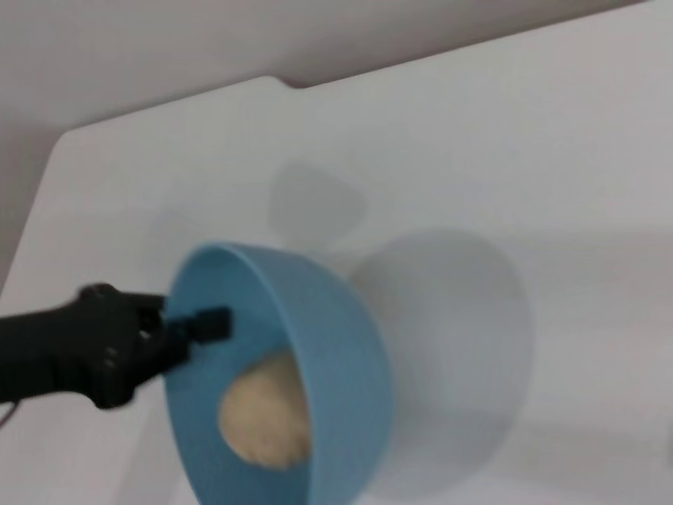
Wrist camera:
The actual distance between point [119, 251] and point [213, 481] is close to 12.7 in.
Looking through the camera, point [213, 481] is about 14.4 in away.
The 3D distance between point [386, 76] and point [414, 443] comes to 10.3 in.
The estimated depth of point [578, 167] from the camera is 13.7 in.
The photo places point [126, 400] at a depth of 13.3 in.
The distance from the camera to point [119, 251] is 24.5 in.
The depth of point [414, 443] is 13.9 in.
